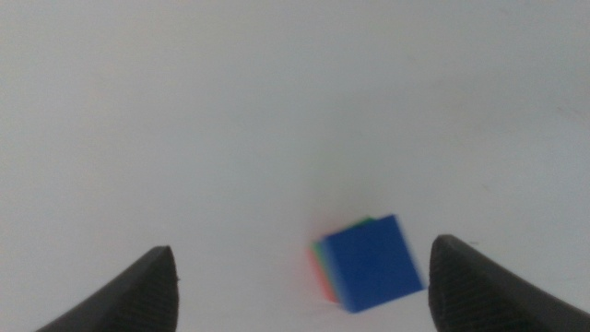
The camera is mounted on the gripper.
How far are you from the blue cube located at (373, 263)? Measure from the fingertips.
I'd put it at 6.3 inches.

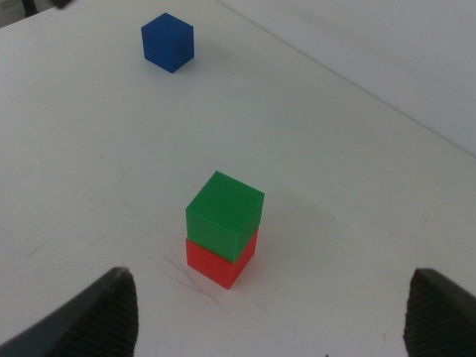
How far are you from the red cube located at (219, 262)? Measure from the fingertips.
I'd put it at 11.8 inches.

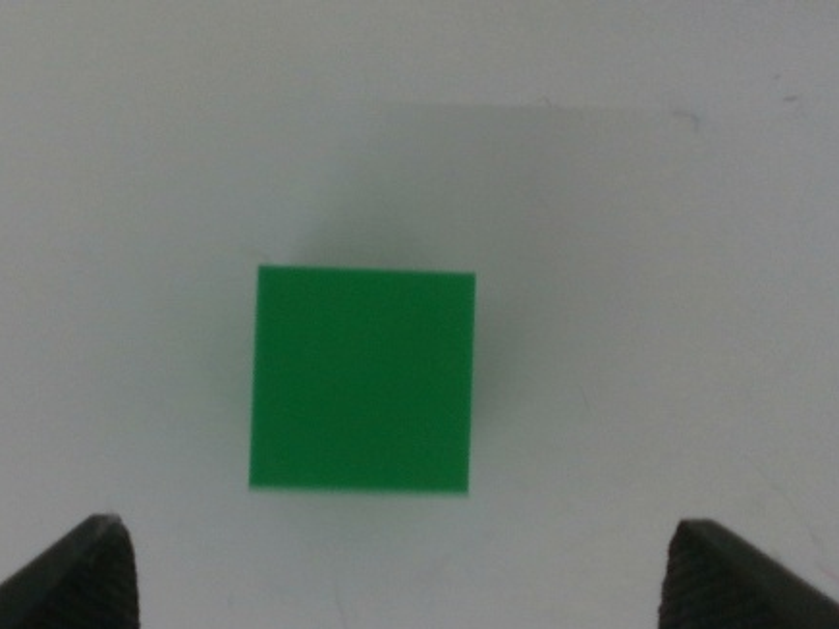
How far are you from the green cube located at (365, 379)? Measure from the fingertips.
I'd put it at 3.1 inches.

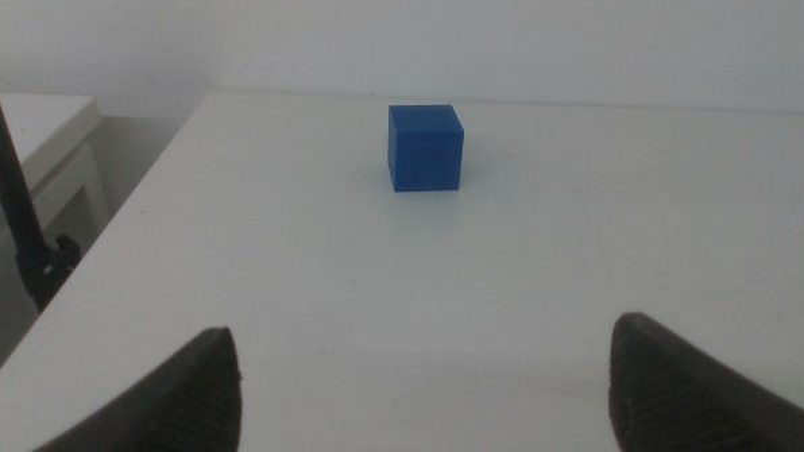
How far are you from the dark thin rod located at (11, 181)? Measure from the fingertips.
I'd put it at 16.8 inches.

